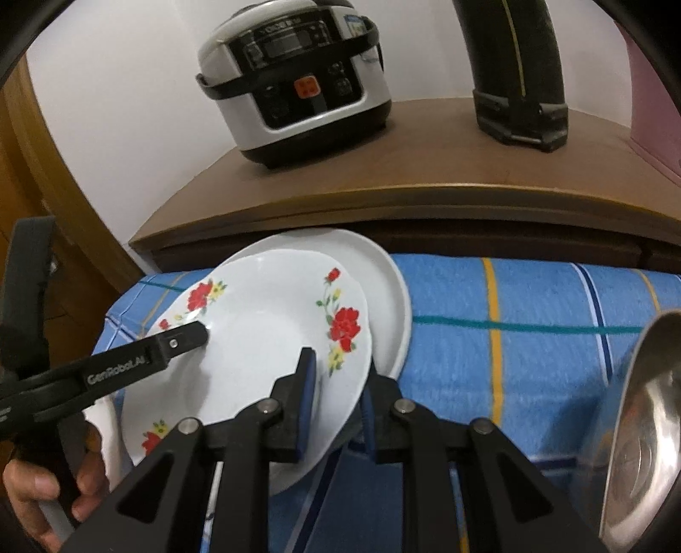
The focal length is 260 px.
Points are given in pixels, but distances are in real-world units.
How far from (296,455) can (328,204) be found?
17.9 cm

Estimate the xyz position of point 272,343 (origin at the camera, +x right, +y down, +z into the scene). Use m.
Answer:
(-0.039, 0.035, 0.167)

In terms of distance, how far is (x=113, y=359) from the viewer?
0.270 feet

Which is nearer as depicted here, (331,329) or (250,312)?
(331,329)

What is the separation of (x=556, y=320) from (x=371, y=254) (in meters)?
0.136

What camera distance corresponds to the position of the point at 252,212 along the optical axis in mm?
231

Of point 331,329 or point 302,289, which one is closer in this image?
point 331,329

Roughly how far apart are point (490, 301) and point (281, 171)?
25.1 centimetres

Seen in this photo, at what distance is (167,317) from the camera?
182 mm

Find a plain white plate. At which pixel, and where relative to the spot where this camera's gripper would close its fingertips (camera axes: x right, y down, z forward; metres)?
(383,277), offset (0.033, -0.046, 0.043)

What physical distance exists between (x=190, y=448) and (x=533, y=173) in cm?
24.9

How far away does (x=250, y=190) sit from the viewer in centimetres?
26.3

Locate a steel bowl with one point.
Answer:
(639, 425)

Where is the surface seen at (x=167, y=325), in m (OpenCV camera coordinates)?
(-0.133, 0.028, 0.179)

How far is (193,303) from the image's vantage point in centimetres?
19.4

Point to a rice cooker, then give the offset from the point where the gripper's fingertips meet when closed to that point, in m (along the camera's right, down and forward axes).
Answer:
(297, 76), offset (-0.034, -0.238, 0.053)

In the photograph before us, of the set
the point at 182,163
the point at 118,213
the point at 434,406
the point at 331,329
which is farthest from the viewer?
the point at 182,163

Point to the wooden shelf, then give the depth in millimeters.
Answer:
[383,187], 176 millimeters

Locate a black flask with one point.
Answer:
(519,72)

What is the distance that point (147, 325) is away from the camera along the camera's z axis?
9.27 inches

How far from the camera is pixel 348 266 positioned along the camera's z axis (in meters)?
0.191

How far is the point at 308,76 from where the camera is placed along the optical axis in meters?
0.184
